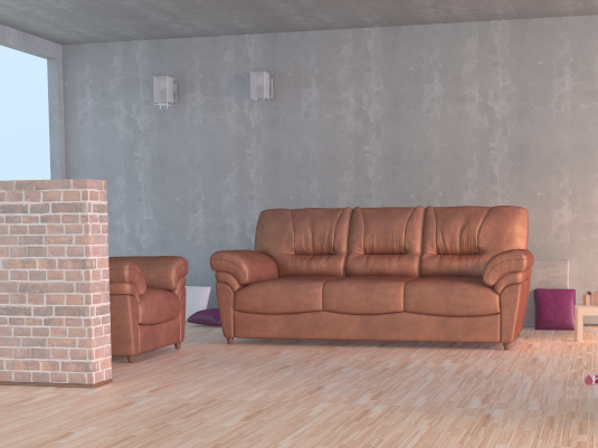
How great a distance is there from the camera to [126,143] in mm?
9040

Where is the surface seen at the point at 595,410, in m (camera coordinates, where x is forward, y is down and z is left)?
(4.19, 0.81, -1.29)

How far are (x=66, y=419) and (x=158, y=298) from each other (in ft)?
6.90

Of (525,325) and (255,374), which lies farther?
(525,325)

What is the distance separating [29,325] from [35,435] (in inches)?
53.2

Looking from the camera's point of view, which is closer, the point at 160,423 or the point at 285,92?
the point at 160,423

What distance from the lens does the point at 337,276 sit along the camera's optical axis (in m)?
7.29

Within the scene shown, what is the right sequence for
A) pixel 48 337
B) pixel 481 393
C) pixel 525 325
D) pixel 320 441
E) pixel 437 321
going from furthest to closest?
pixel 525 325
pixel 437 321
pixel 48 337
pixel 481 393
pixel 320 441

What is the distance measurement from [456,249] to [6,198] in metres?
3.29

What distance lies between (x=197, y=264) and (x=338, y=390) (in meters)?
4.16

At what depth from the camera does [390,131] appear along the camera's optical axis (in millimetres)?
8335

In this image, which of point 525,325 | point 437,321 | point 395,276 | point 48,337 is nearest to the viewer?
point 48,337

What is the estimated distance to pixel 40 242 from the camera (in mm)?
5147

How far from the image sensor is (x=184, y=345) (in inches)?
271

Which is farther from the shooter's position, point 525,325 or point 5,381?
point 525,325

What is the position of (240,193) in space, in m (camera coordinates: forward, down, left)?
(8.72, -0.26, 0.50)

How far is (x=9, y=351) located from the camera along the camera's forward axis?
5.21m

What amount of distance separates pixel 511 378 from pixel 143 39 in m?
5.15

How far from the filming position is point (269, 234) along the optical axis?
298 inches

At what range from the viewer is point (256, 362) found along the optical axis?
594 centimetres

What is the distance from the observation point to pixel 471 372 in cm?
538

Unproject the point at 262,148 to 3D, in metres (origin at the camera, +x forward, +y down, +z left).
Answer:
(8.67, -0.65, 0.31)

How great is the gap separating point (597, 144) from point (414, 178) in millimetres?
1502
